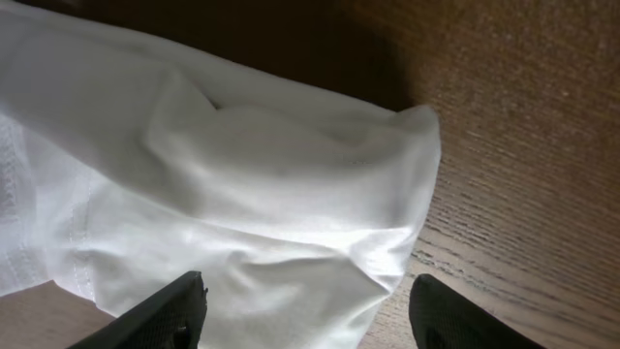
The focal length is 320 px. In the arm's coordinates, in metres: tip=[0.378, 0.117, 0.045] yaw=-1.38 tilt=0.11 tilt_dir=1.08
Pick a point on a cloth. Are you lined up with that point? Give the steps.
Cloth: at (276, 208)
Spot straight below the gripper: (313, 233)
Error right in the image ≈ -0.014 m
Error up in the image ≈ 0.011 m
Image right, in the arm's axes = (cos(yaw), sin(yaw)) = (cos(-1.38), sin(-1.38)) = (0.190, -0.982)
Image up, in the arm's axes = (-sin(yaw), cos(yaw)) = (0.982, 0.190)
Move = error right × image right + error up × image up = -0.014 × (0.190, -0.982) + 0.011 × (0.982, 0.190) = (0.008, 0.016) m
New position = tip + move = (0.378, 0.117) + (0.008, 0.016) = (0.386, 0.133) m
Length of the move = √(0.008² + 0.016²) = 0.018 m
Lined up (within 0.02 m)? 0.018 < 0.02, so yes
